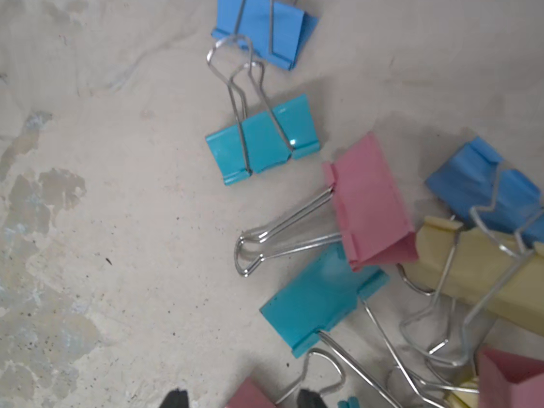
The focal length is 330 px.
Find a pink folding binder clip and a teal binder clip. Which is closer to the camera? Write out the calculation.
Pink folding binder clip: pixel (529, 390), depth: about 10.1 cm
Teal binder clip: pixel (310, 306), depth: about 14.2 cm
Compare the depths: 10.1 < 14.2
Closer: pink folding binder clip
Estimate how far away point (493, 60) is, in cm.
14.7
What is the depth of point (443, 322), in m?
0.14
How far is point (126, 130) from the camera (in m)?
0.20
